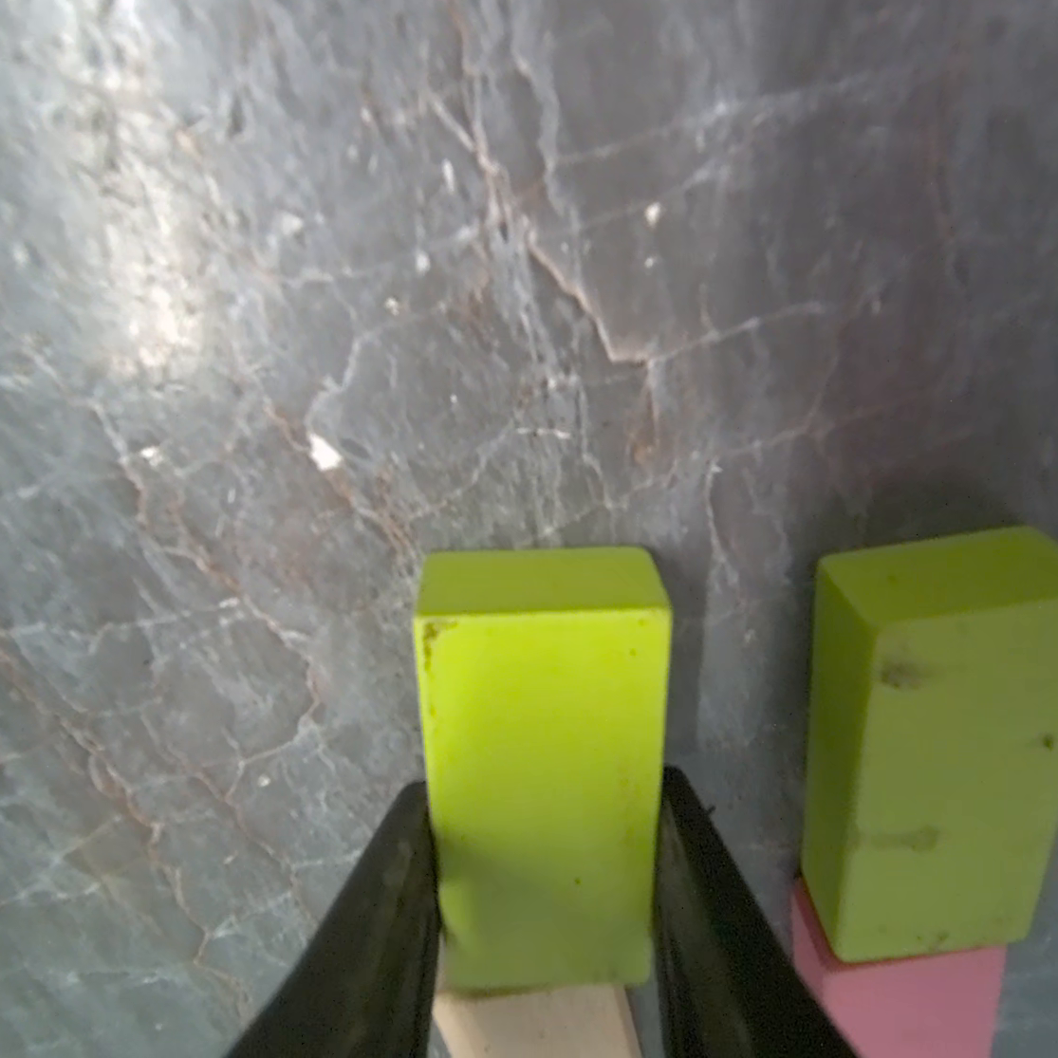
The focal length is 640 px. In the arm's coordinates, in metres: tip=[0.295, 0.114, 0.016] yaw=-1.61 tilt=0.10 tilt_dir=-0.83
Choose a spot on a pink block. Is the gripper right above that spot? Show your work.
Pink block: at (904, 998)
Going straight down, the gripper lands at: (541, 834)
Offset right in the image ≈ 0.057 m
Offset up in the image ≈ -0.029 m
Image right, in the arm's axes = (cos(yaw), sin(yaw)) = (cos(-1.61), sin(-1.61)) = (-0.039, -0.999)
Image up, in the arm's axes = (-sin(yaw), cos(yaw)) = (0.999, -0.039)
Move = offset right × image right + offset up × image up = 0.057 × (-0.039, -0.999) + (-0.029) × (0.999, -0.039) = (-0.031, -0.056) m
Goal = tip + move = (0.295, 0.114) + (-0.031, -0.056) = (0.264, 0.058) m
Length of the move = √((-0.031)² + (-0.056)²) = 0.064 m
Lined up (within 0.02 m)? 0.064 ≥ 0.02, so no
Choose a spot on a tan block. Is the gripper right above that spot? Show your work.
Tan block: at (534, 1017)
Going straight down, the gripper lands at: (541, 834)
Offset right in the image ≈ -0.002 m
Offset up in the image ≈ -0.029 m
Image right, in the arm's axes = (cos(yaw), sin(yaw)) = (cos(-1.61), sin(-1.61)) = (-0.039, -0.999)
Image up, in the arm's axes = (-sin(yaw), cos(yaw)) = (0.999, -0.039)
Move = offset right × image right + offset up × image up = -0.002 × (-0.039, -0.999) + (-0.029) × (0.999, -0.039) = (-0.029, 0.003) m
Goal = tip + move = (0.295, 0.114) + (-0.029, 0.003) = (0.266, 0.117) m
Length of the move = √((-0.029)² + 0.003²) = 0.029 m
Lined up (within 0.02 m)? 0.029 ≥ 0.02, so no
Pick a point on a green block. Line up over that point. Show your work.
Green block: at (544, 679)
Going straight down, the gripper lands at: (541, 834)
Offset right in the image ≈ -0.001 m
Offset up in the image ≈ 0.033 m
Image right, in the arm's axes = (cos(yaw), sin(yaw)) = (cos(-1.61), sin(-1.61)) = (-0.039, -0.999)
Image up, in the arm's axes = (-sin(yaw), cos(yaw)) = (0.999, -0.039)
Move = offset right × image right + offset up × image up = -0.001 × (-0.039, -0.999) + 0.033 × (0.999, -0.039) = (0.033, 0.000) m
Goal = tip + move = (0.295, 0.114) + (0.033, 0.000) = (0.328, 0.114) m
Length of the move = √(0.033² + 0.000²) = 0.033 m
Already lined up (within 0.02 m)? 0.033 ≥ 0.02, so no
